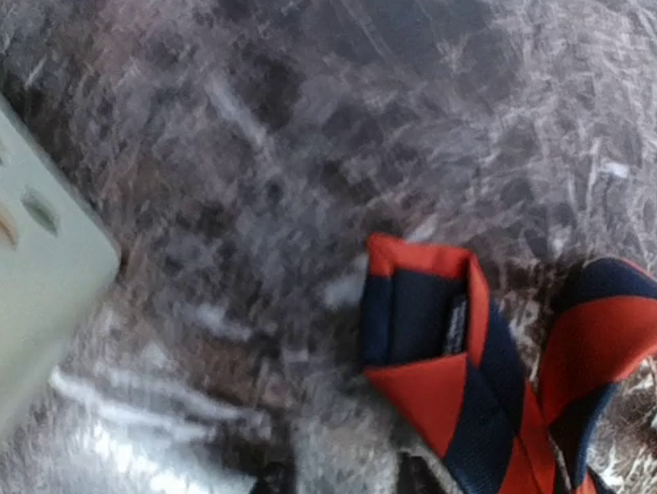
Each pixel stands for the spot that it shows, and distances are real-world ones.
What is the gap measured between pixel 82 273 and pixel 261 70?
5.0 cm

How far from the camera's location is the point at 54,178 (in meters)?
0.08

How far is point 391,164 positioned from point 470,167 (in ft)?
0.06

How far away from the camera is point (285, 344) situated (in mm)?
93

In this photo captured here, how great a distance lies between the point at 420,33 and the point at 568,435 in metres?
0.09

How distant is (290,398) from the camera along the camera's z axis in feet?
0.31

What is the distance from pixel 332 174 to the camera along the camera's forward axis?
0.09 meters

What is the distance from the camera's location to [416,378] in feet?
0.28

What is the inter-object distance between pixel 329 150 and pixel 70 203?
0.170ft

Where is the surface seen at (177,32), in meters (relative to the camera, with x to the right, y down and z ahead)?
(-0.030, -0.042, 0.079)

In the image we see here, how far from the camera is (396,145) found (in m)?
0.09

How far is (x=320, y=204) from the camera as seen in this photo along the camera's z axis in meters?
0.09

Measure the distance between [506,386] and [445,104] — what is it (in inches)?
2.57

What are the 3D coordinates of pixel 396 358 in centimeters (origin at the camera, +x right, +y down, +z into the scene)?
(1.4, 2.3, 8.9)

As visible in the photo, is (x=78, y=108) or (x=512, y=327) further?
(x=512, y=327)

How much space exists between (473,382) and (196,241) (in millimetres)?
65

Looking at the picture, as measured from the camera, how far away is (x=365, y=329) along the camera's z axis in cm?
9.1

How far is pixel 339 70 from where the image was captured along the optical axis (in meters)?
0.09

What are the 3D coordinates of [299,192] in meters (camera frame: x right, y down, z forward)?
(-0.006, -0.011, 0.088)
